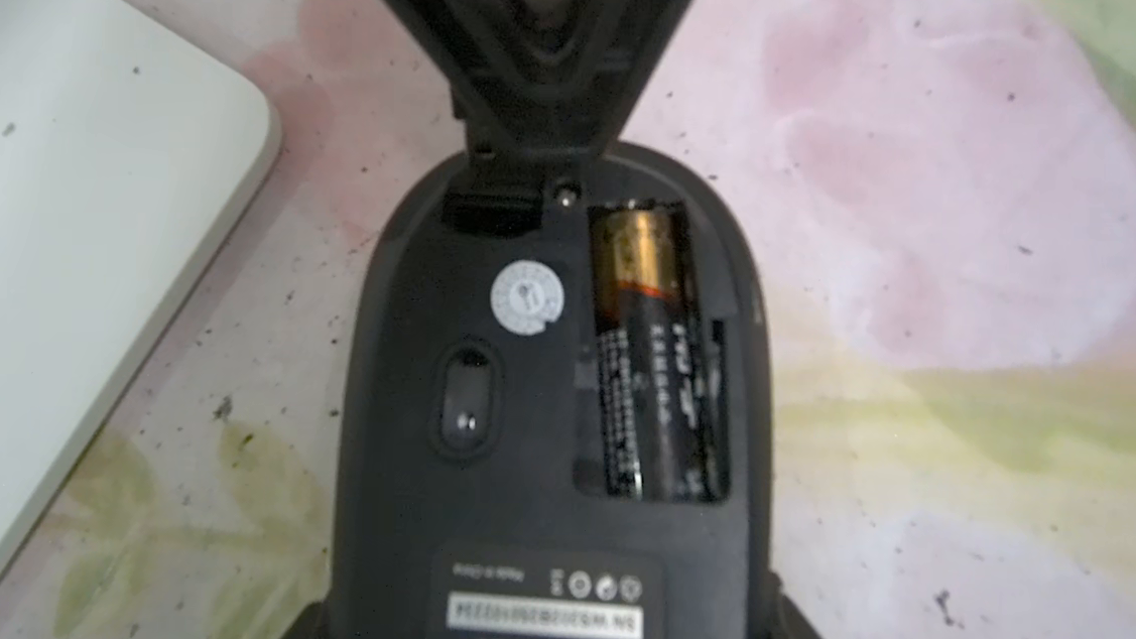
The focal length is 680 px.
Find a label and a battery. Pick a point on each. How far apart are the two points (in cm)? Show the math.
Label: at (545, 624), depth ~ 8.0 cm
Battery: at (646, 326), depth ~ 9.4 cm
Difference across the image ~ 3.4 cm
Depth difference = 9.4 - 8.0 = 1.4 cm
Distance = sqrt(difference across the image**2 + depth difference**2) = sqrt(3.4**2 + 1.4**2) = 3.7 cm
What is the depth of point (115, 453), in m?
0.13
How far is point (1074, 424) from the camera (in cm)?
11.1
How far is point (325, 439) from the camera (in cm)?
12.4
